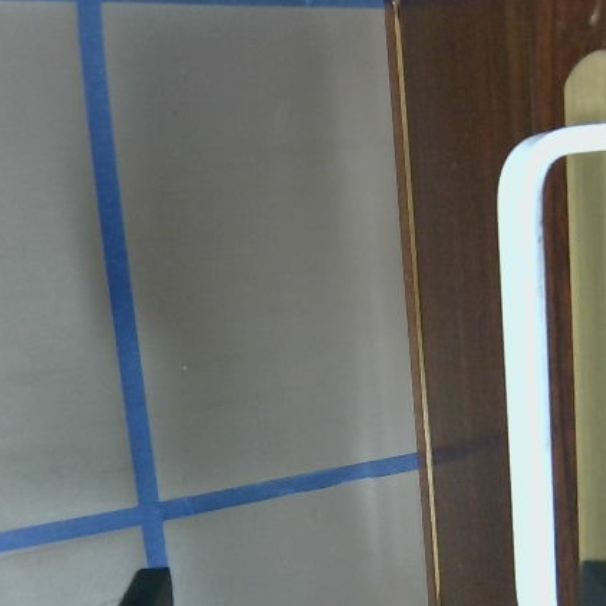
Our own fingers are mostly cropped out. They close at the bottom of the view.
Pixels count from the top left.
Along the approach vector, what's the offset from the TCP to the white handle at (526, 394), in inches?
1.7 inches

How far should the hand move laterally to line up with the white handle at (526, 394), in inches?
1.9 inches to the right

